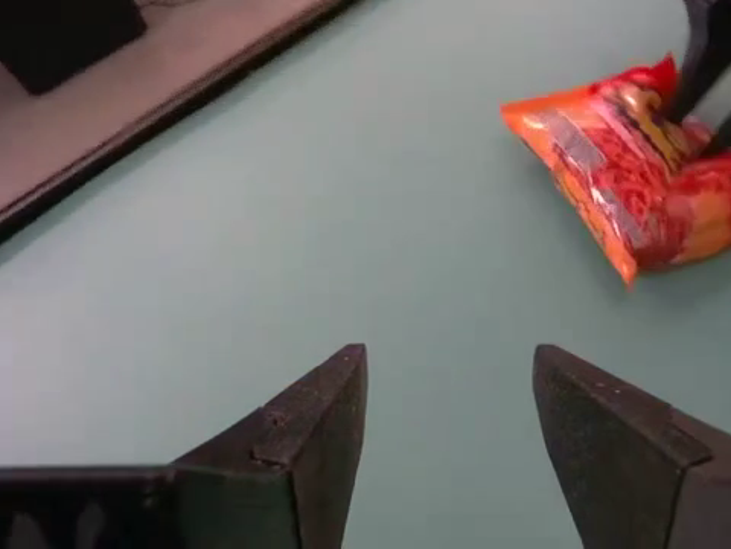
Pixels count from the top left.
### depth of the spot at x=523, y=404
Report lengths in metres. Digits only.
0.246

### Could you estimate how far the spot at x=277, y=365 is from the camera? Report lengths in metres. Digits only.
0.292

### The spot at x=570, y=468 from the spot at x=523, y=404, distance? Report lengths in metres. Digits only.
0.171

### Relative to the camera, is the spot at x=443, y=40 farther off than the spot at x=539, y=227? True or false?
true

